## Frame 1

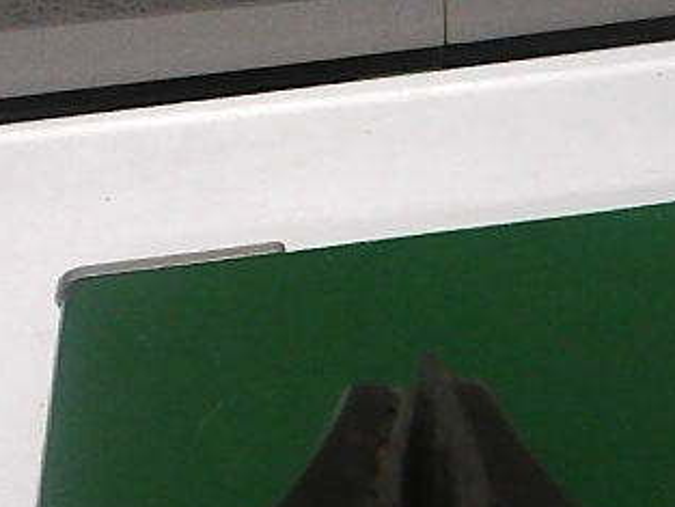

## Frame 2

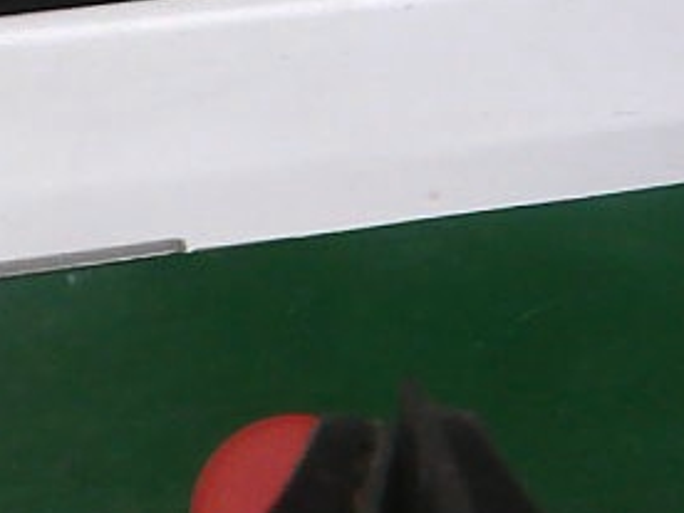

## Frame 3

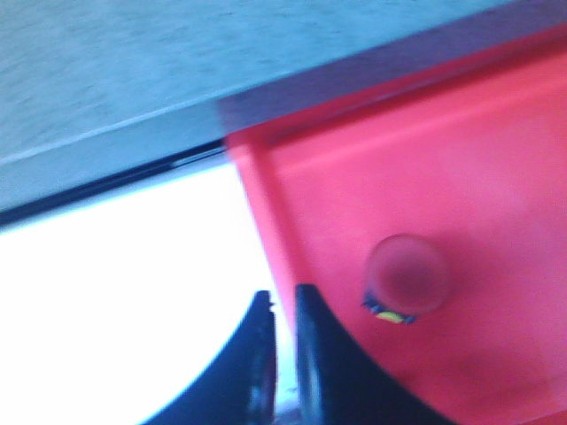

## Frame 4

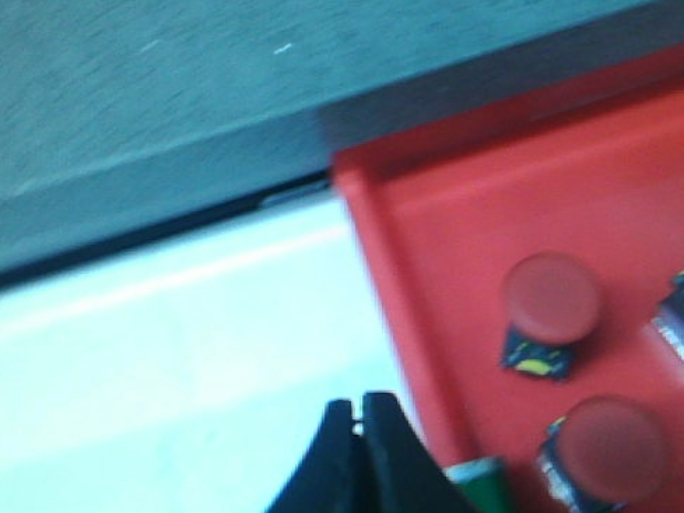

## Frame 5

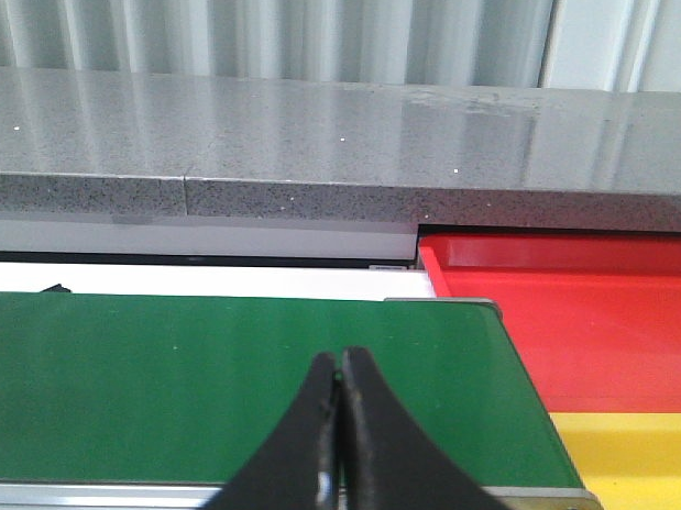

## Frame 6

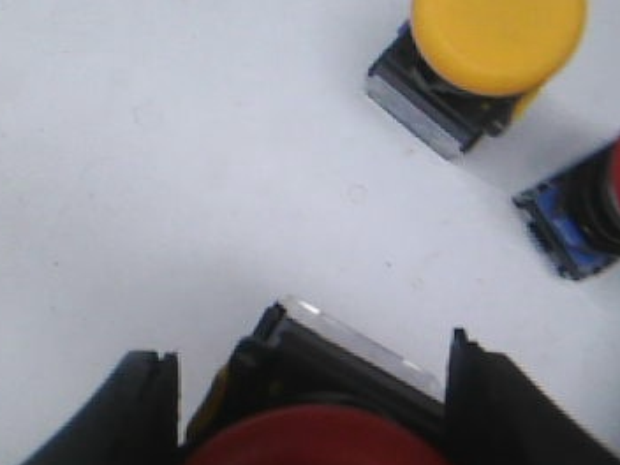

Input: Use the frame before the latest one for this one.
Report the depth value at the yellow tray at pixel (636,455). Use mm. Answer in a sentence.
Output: The yellow tray at pixel (636,455) lies at roughly 319 mm from the camera.
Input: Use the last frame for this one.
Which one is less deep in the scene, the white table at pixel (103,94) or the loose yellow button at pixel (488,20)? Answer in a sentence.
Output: Looking at the white table at pixel (103,94) and the loose yellow button at pixel (488,20), what sits nearer the lens is the loose yellow button.
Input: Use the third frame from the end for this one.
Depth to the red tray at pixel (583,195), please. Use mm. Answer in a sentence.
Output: Looking through the camera, the red tray at pixel (583,195) is about 361 mm away.
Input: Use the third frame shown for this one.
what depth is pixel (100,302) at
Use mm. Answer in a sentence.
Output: Pixel (100,302) sits 291 mm from the camera.
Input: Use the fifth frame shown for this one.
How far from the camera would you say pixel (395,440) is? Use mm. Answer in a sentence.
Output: The estimated depth of pixel (395,440) from the camera is 78 mm.
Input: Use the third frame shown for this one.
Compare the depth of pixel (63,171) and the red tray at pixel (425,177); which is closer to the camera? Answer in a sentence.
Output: Pixel (63,171) and the red tray at pixel (425,177) differ in depth, and the closer of them is pixel (63,171).
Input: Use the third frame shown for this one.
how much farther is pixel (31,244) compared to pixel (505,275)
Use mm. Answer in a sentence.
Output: Subtracting the depth of pixel (505,275) from that of pixel (31,244) gives 45 mm.
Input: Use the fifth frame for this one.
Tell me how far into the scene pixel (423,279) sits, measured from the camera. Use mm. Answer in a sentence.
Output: The estimated depth of pixel (423,279) from the camera is 532 mm.
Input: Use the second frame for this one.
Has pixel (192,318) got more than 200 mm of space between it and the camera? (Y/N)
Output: Y.
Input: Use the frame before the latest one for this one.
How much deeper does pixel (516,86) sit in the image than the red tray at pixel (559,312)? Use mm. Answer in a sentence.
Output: The front-to-back separation from the red tray at pixel (559,312) back to pixel (516,86) is 480 mm.
